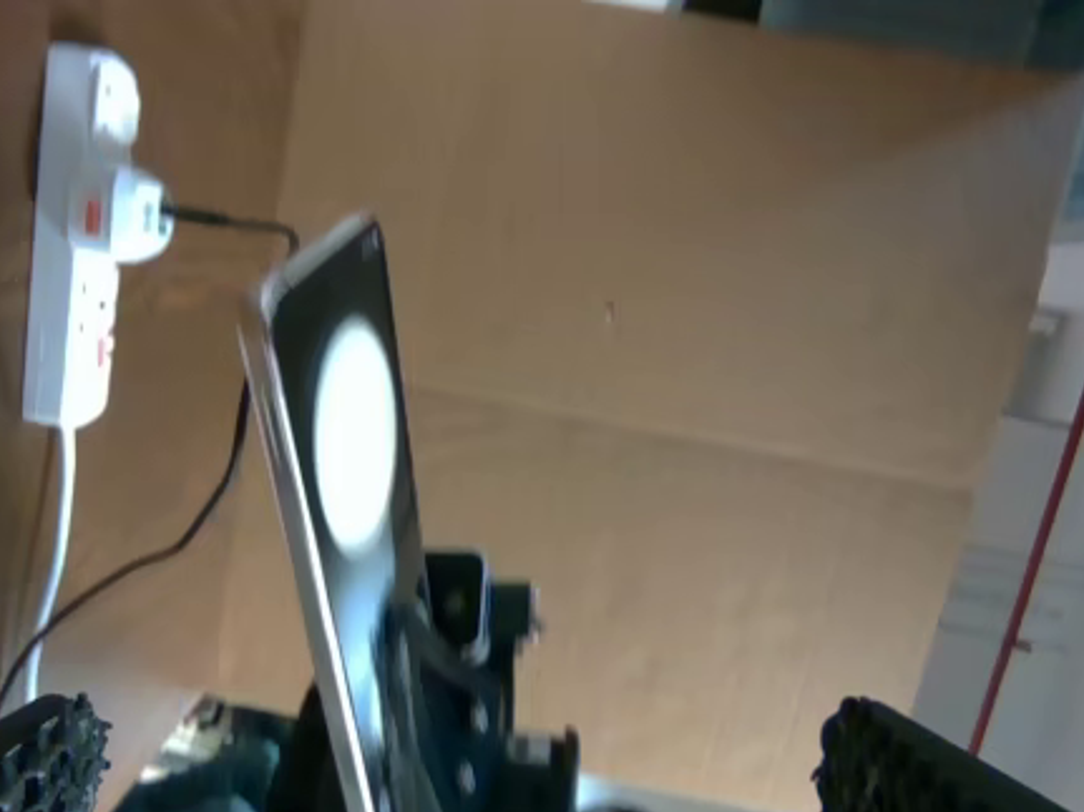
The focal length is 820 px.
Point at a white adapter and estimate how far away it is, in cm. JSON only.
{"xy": [104, 227], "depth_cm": 42.5}
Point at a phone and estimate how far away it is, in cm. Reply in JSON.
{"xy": [318, 318], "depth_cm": 17.4}
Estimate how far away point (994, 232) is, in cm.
77.7
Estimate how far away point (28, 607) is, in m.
0.52
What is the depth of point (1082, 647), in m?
2.55
